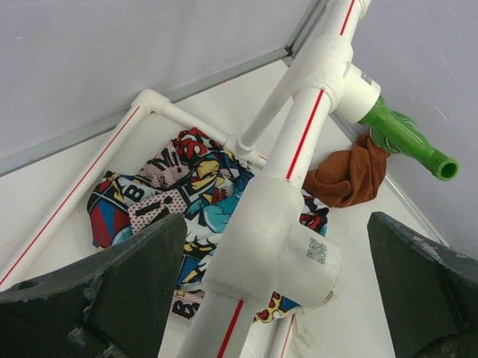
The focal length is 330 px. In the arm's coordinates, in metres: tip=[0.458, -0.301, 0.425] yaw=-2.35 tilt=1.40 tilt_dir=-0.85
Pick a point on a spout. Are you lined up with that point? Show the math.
Spout: at (396, 136)
Going straight down, the gripper lands at: (267, 223)
Error right in the image: about 0.121 m
Error up in the image: about 0.102 m
Image right, in the arm's axes = (cos(yaw), sin(yaw)) = (cos(-2.35), sin(-2.35)) = (-0.703, -0.711)
Image up, in the arm's axes = (-sin(yaw), cos(yaw)) = (0.711, -0.703)
Move = error right * image right + error up * image up = 0.121 * (-0.703, -0.711) + 0.102 * (0.711, -0.703) = (-0.013, -0.158) m
New position = tip + move = (0.458, -0.301) + (-0.013, -0.158) = (0.445, -0.459) m
Distance to move = sqrt((-0.013)^2 + (-0.158)^2) = 0.159 m
Lined up (within 0.02 m)? 0.159 >= 0.02, so no
